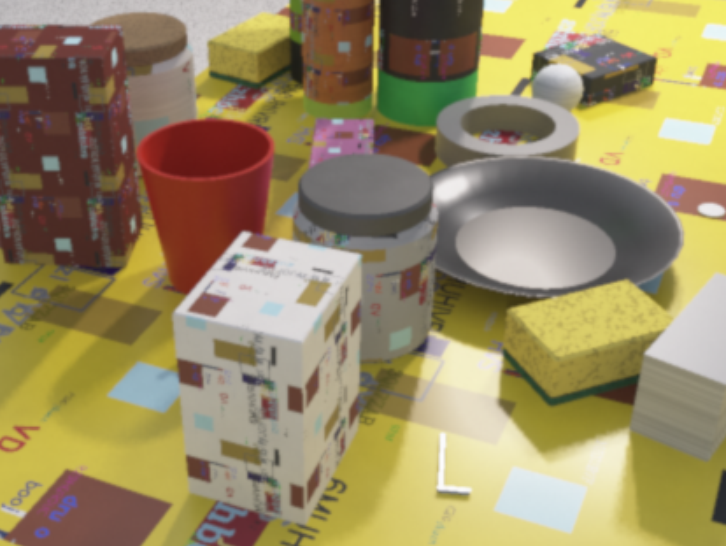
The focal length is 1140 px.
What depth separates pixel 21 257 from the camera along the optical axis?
31.02 inches

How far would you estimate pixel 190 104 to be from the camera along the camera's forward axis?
89.5 centimetres

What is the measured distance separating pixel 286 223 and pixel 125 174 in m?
0.131

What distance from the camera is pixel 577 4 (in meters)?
1.239

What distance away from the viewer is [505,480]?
618 millimetres

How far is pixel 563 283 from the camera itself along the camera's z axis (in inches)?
30.50

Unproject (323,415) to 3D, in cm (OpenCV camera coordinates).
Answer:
(-2.0, 7.2, 57.6)

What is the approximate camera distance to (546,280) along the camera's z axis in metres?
0.778

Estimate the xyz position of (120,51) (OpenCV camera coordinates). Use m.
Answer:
(-0.162, -0.148, 0.753)

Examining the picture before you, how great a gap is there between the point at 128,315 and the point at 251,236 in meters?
0.178

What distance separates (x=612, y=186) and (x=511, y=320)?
21.2 cm

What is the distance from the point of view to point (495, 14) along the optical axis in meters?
1.214

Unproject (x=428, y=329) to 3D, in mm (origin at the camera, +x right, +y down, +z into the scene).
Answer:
(41, 35, 717)

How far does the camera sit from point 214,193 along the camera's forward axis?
70.4 cm

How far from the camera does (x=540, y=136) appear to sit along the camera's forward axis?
38.03 inches

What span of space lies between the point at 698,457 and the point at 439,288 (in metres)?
0.210

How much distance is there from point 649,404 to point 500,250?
0.201 m
